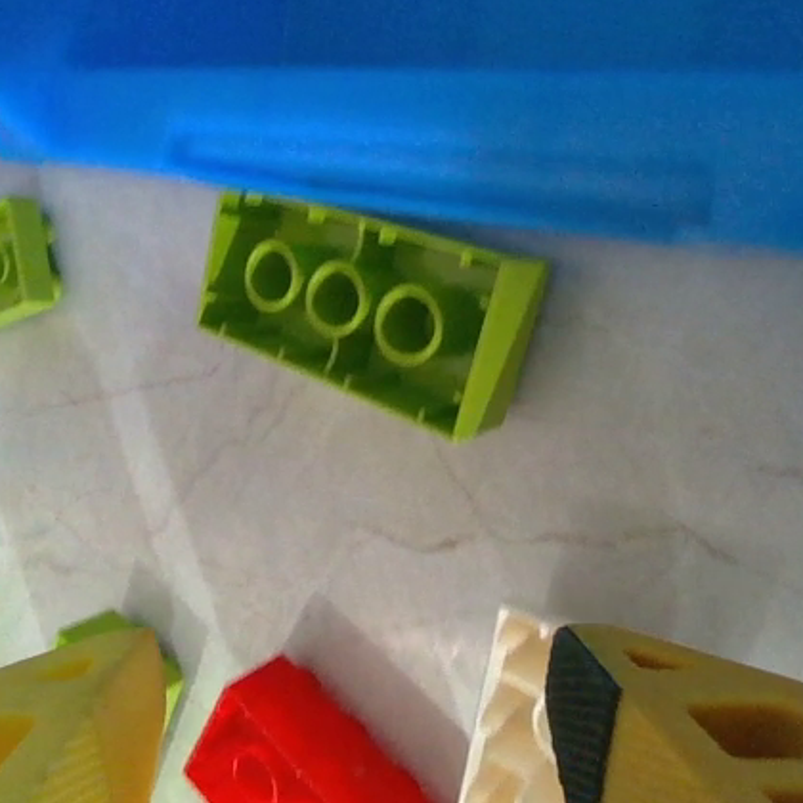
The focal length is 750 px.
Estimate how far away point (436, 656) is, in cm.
15.8
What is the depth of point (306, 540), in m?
0.176
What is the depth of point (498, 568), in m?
0.148
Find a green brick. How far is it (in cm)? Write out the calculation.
Location: (415, 320)
Opposite edges: (346, 391), (387, 223)
Size in the image = √((387 - 346)² + (391 - 223)²) = 173 px
Physical size ≈ 3.1 cm
Depth = focal length · physical size / size in the image = 750 · 3.1 / 173 = 13.4 cm
